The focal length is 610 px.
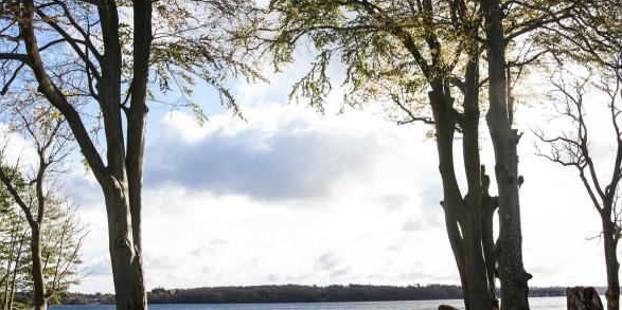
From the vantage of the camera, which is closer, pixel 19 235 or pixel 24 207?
pixel 24 207

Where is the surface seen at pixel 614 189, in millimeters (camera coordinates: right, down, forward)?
(12258, 1403, 24848)

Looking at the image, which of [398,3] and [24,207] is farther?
[24,207]

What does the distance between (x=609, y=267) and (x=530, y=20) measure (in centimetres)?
1266

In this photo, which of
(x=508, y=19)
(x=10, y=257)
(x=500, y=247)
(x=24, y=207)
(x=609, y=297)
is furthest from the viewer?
(x=10, y=257)

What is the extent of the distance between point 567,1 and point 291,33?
8102 millimetres

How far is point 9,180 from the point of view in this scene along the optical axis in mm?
28852

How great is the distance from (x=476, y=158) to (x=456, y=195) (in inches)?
53.0

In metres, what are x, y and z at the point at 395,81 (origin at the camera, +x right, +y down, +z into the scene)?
(3.00, -2.60, 21.64)

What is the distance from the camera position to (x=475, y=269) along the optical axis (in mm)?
18506

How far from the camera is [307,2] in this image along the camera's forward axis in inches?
681

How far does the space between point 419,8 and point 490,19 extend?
533 cm

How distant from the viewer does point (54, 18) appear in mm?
17249

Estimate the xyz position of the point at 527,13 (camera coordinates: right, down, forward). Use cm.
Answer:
(617, -406, 1740)

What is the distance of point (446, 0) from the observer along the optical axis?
16.3 m

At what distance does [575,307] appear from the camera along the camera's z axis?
35.3 feet

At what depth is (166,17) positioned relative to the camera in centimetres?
2121

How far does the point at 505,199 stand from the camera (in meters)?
14.9

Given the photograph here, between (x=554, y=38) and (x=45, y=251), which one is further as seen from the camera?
(x=45, y=251)

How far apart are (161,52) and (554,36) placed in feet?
41.4

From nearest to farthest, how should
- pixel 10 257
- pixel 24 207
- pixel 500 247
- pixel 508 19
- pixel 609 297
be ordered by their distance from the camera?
pixel 500 247
pixel 508 19
pixel 609 297
pixel 24 207
pixel 10 257

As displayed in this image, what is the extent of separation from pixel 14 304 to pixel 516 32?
37343mm

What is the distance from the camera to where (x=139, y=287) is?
17.4 m
